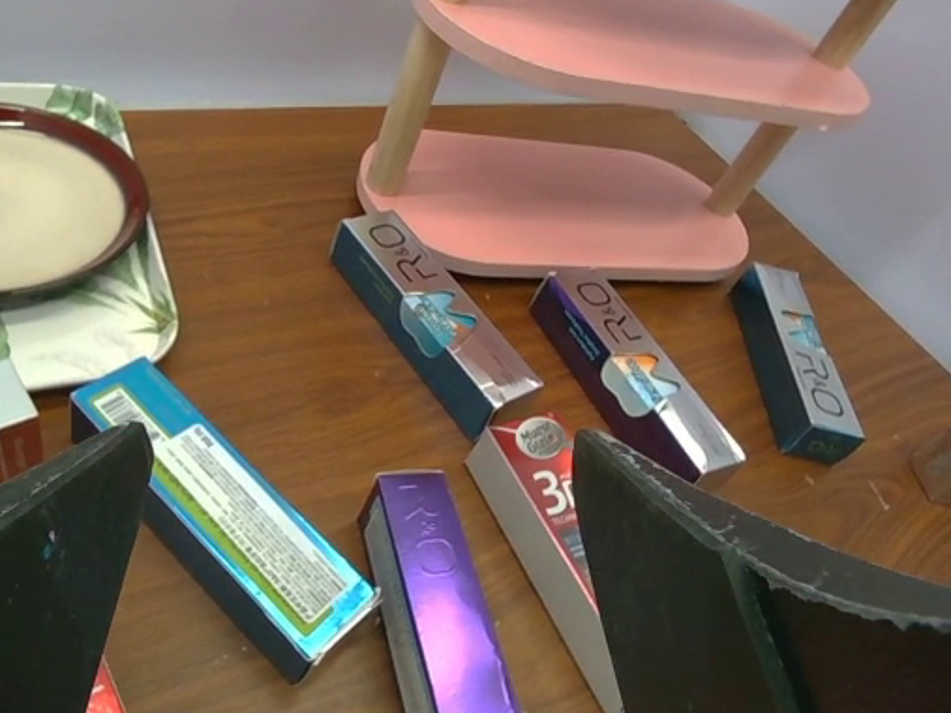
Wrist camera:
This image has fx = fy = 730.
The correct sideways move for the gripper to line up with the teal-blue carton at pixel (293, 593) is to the left.
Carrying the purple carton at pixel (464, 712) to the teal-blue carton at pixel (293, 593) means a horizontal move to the left in the frame.
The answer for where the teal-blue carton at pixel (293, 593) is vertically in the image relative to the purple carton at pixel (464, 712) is up.
